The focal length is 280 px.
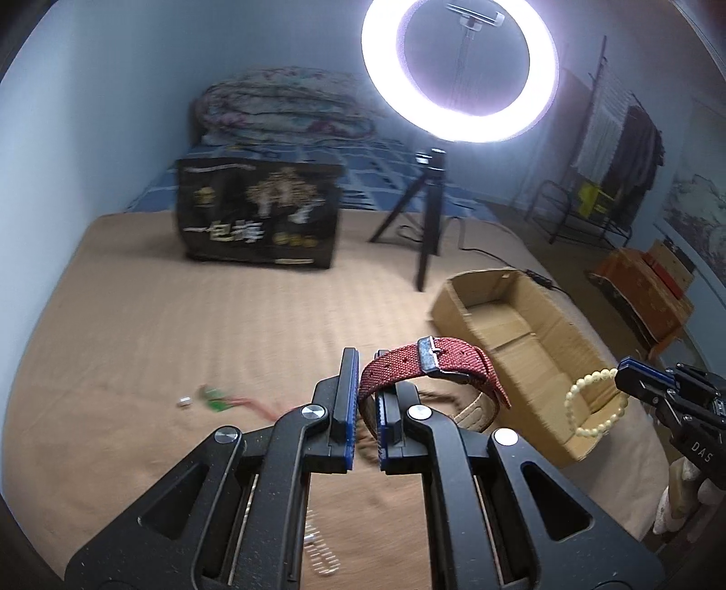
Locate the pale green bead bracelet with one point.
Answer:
(590,401)

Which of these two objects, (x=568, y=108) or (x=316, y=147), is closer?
(x=316, y=147)

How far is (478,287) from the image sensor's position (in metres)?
0.369

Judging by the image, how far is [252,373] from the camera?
253 millimetres

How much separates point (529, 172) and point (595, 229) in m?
1.223

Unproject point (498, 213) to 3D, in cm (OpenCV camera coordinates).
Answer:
(97.0, -53.0, 180.3)

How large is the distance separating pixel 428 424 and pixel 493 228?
27.50 inches

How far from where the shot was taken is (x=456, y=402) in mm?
266

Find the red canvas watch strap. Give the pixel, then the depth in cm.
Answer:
[431,367], 8.9 cm

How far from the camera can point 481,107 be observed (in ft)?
0.951

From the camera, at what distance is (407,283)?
0.413m

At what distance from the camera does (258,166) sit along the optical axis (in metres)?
0.306

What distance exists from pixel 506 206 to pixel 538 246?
23.36 inches

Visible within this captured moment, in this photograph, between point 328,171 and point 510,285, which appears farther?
point 510,285

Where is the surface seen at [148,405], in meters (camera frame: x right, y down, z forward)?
(-0.207, 0.114, 0.190)

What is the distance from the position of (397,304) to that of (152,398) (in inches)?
12.48

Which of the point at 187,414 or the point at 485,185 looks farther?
the point at 485,185

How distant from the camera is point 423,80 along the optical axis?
26.9 centimetres

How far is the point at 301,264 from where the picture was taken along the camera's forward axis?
1.263 ft
